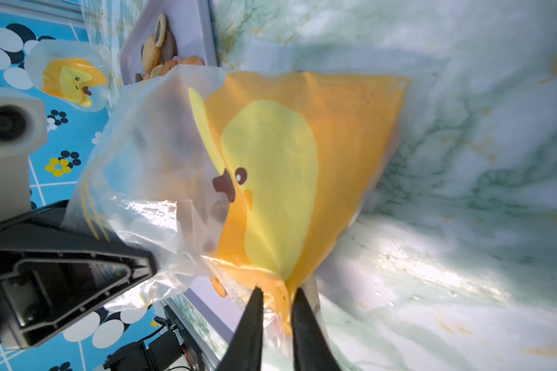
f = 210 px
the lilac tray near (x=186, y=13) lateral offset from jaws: 80 millimetres to the left
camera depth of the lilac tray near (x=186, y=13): 188 millimetres
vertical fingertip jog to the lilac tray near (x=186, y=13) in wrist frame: 132 millimetres up
